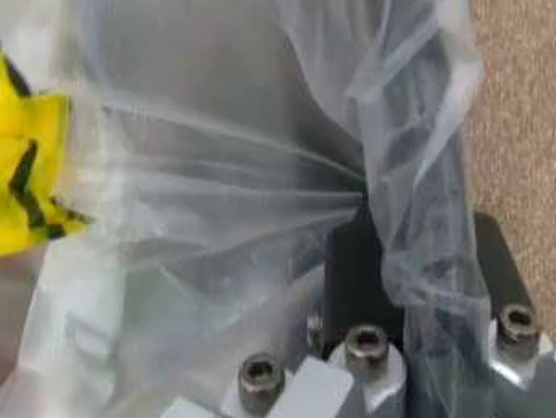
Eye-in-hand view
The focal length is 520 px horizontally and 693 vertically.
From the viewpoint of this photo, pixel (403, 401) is 9.0 cm away.
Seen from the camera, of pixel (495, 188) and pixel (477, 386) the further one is pixel (495, 188).
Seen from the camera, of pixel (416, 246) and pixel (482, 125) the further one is pixel (482, 125).
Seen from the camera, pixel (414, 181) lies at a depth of 9.8 cm.
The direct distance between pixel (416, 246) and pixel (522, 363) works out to 2.4 cm.
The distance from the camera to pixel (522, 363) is 8.5 cm.
